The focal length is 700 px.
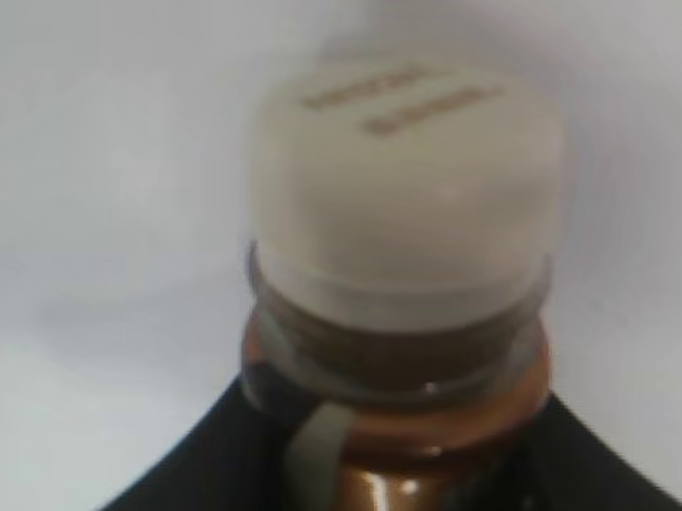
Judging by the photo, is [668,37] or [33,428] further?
[33,428]

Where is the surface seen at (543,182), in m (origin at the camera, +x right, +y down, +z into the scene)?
(0.029, -0.011, 0.100)

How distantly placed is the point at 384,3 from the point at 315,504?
0.059m

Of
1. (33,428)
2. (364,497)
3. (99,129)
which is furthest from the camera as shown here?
(33,428)

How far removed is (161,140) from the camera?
99mm

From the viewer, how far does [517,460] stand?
0.082 m

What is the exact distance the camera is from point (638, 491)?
0.076 m

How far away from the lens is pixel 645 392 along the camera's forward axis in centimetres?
12.8

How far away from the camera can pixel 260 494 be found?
0.078 metres

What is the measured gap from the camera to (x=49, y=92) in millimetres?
94

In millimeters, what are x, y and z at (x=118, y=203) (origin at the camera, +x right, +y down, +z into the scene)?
(-33, -8, 105)

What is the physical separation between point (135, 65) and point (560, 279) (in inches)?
2.81

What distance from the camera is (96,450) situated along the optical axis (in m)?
0.139

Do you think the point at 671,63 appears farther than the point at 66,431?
No

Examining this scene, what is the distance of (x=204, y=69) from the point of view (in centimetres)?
9.2

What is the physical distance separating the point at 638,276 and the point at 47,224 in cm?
9.2

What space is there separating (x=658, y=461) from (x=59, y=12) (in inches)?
5.16

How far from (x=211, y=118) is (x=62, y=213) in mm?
28

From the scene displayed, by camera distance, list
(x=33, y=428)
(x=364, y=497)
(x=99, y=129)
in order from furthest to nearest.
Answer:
(x=33, y=428) > (x=99, y=129) > (x=364, y=497)

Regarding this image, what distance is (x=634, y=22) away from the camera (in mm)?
87

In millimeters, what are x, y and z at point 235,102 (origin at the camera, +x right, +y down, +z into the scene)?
(-14, -21, 95)

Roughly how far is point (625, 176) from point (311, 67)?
4.8 centimetres

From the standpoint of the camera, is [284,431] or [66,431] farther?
[66,431]
